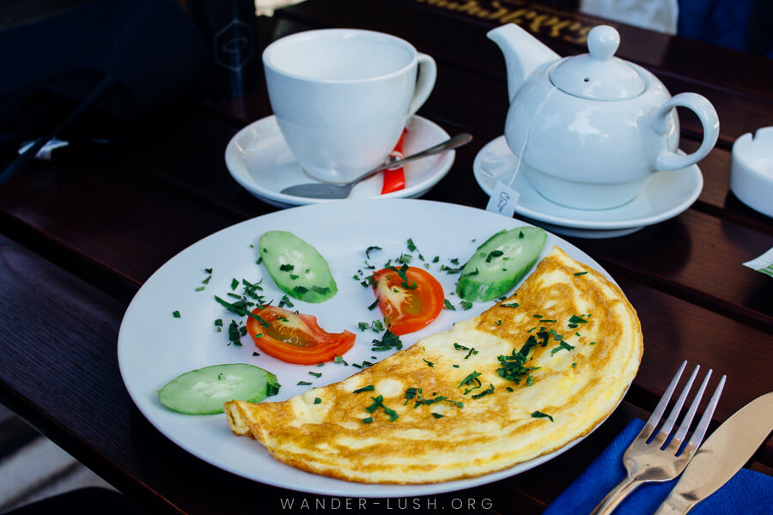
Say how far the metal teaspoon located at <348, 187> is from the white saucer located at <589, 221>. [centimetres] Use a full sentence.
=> The distance of the metal teaspoon located at <348, 187> from the white saucer located at <589, 221> is about 15.8 centimetres.
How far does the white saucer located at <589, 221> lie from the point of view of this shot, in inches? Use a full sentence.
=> From where the picture was taken, the white saucer located at <589, 221> is about 23.5 inches away.
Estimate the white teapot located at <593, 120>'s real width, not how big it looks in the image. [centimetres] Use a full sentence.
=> The white teapot located at <593, 120> has a width of 14.7 centimetres.
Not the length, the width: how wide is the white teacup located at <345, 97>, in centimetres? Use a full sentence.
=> The white teacup located at <345, 97> is roughly 10.9 centimetres across.
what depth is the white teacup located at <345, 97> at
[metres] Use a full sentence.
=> The distance from the camera to the white teacup located at <345, 97> is 0.612 metres.
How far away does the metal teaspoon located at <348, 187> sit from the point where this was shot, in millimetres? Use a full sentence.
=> The depth of the metal teaspoon located at <348, 187> is 644 millimetres.
